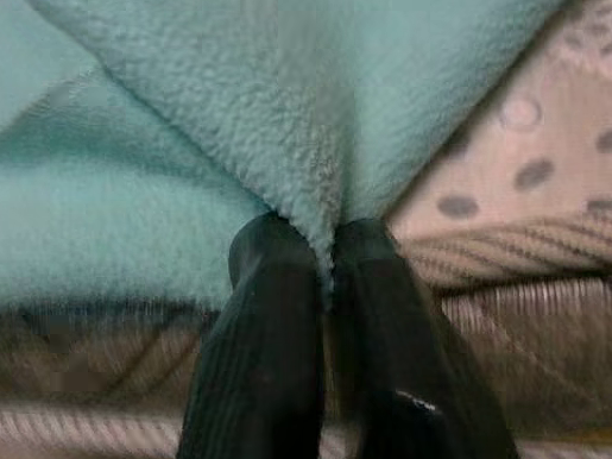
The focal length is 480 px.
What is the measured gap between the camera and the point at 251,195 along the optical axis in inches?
3.47

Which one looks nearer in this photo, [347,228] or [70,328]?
[347,228]

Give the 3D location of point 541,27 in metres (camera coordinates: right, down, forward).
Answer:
(0.049, -0.042, 0.102)

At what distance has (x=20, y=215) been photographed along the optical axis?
0.10 m

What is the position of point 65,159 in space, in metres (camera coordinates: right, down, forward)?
(-0.050, -0.014, 0.098)

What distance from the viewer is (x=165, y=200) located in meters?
0.09

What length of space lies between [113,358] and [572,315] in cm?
9.1

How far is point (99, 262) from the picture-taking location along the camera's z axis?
0.317 ft

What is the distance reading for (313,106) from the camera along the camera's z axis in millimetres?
89

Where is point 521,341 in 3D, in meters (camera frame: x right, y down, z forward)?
(0.038, 0.020, 0.089)

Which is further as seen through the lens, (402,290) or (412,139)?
(412,139)

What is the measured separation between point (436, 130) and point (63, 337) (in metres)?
0.09

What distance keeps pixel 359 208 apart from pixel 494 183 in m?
0.03

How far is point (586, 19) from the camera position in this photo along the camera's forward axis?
0.325 feet

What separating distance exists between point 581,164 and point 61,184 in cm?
10.3

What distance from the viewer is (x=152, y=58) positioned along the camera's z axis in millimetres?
81

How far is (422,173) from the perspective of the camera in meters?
0.10

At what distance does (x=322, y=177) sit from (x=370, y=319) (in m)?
0.03

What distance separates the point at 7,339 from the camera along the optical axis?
0.11 meters

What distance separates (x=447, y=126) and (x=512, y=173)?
0.02 metres
